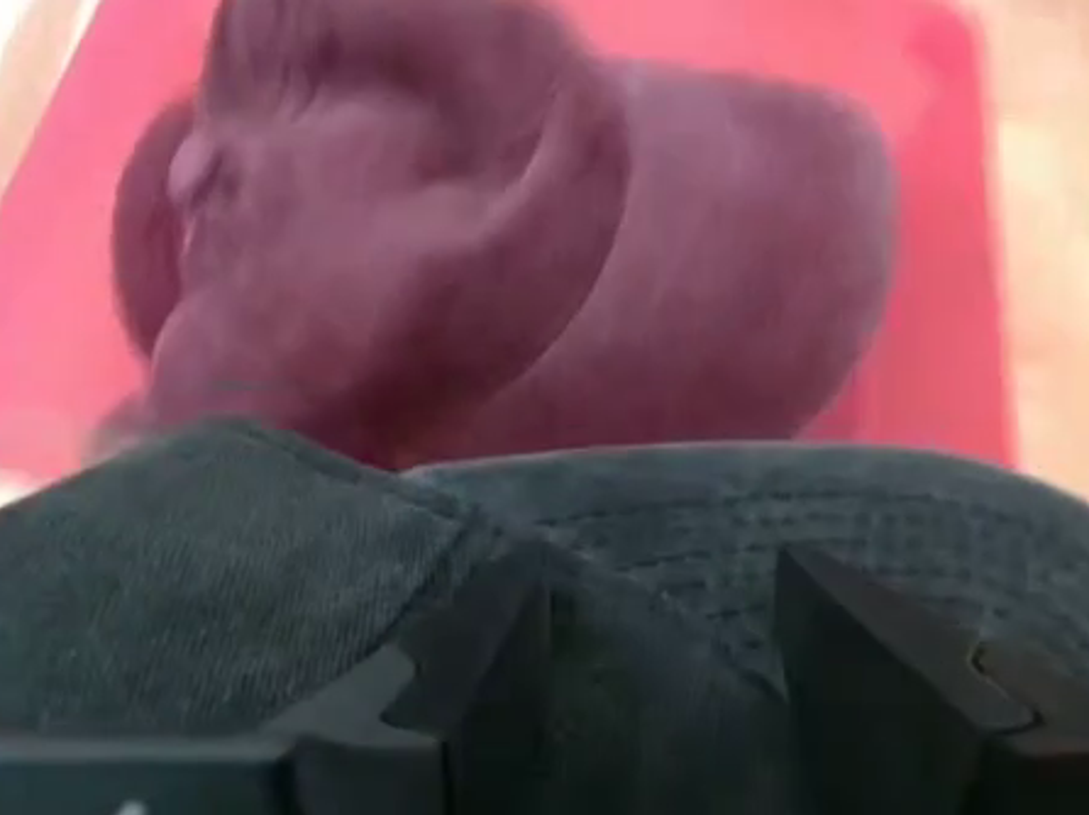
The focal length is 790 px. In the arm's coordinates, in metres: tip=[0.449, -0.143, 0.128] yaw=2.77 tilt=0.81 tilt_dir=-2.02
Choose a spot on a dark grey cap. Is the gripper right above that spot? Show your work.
Dark grey cap: at (614, 562)
Going straight down, the gripper lands at: (668, 583)
Offset right in the picture ≈ -0.008 m
Offset up in the picture ≈ 0.001 m
Picture right, in the arm's axes = (cos(yaw), sin(yaw)) = (cos(2.77), sin(2.77)) = (-0.932, 0.363)
Picture up, in the arm's axes = (-sin(yaw), cos(yaw)) = (-0.363, -0.932)
Move = offset right * picture right + offset up * picture up = -0.008 * (-0.932, 0.363) + 0.001 * (-0.363, -0.932) = (0.007, -0.004) m
Goal = tip + move = (0.449, -0.143) + (0.007, -0.004) = (0.456, -0.147) m
Distance to move = sqrt(0.007^2 + (-0.004)^2) = 0.008 m
Lined up (within 0.02 m)? 0.008 < 0.02, so yes
